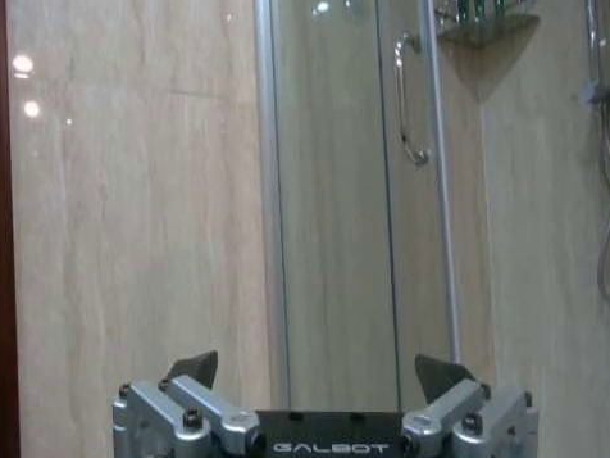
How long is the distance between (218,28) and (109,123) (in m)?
0.29

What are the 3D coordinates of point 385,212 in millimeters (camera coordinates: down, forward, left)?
(-21, 681, -129)

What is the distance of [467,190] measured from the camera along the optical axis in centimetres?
138.4

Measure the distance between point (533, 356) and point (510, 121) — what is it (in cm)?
55.6

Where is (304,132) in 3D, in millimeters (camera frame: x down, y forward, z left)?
(-174, 996, 2)

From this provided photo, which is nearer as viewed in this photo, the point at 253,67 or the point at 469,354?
the point at 253,67

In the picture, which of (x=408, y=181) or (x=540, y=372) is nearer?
(x=408, y=181)

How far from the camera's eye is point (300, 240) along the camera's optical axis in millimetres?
1002

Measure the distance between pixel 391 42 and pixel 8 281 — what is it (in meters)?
0.71

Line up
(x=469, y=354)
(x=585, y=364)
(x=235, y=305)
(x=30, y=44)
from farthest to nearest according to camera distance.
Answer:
(x=469, y=354) → (x=585, y=364) → (x=235, y=305) → (x=30, y=44)

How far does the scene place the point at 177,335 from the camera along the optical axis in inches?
33.95

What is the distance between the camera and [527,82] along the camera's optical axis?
51.61 inches

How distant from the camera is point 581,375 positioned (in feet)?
3.89

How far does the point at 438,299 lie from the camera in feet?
2.06

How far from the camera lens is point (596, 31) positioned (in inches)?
44.54

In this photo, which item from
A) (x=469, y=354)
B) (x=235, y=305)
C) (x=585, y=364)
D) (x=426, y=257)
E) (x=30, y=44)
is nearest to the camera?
(x=426, y=257)

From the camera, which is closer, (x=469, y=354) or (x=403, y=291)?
(x=403, y=291)

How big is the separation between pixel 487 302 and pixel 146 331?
3.567 feet

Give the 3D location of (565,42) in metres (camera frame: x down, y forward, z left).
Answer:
(-0.404, 1.216, -0.753)

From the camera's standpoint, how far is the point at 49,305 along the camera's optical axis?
2.447ft

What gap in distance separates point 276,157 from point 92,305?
1.483ft

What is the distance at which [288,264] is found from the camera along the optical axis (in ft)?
3.22

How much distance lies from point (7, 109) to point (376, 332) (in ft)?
2.29
